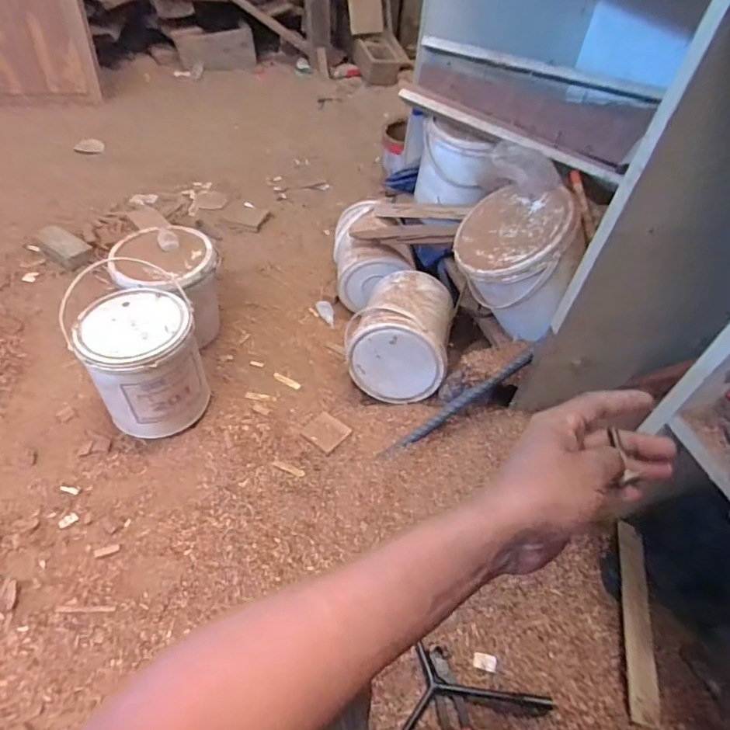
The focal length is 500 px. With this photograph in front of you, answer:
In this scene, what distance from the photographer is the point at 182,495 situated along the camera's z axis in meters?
0.826

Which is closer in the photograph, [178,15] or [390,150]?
[390,150]

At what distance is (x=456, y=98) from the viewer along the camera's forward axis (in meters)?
1.000

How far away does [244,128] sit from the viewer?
6.650 feet

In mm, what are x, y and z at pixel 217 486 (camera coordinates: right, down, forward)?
(-249, 205, 840)

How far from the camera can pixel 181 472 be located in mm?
855

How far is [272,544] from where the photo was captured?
77.5 centimetres

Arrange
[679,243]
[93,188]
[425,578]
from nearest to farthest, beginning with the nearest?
[425,578]
[679,243]
[93,188]

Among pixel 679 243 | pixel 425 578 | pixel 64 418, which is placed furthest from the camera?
pixel 64 418

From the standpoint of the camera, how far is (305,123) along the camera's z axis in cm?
205.3

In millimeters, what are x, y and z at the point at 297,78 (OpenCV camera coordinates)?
(-320, -1363, 2378)

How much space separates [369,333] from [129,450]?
470 mm

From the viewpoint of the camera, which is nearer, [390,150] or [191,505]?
[191,505]

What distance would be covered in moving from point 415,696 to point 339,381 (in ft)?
1.834

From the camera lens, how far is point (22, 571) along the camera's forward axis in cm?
73.2

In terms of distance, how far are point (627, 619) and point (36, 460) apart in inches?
37.81

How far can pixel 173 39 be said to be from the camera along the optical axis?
7.394 ft

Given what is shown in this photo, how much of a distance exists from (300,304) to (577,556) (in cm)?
79.5

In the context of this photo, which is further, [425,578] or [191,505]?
[191,505]

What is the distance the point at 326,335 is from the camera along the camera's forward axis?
1.129 m

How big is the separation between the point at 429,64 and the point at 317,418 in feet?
2.460

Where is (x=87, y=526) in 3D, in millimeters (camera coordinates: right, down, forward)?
(-437, 254, 785)

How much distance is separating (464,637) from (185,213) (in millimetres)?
1296
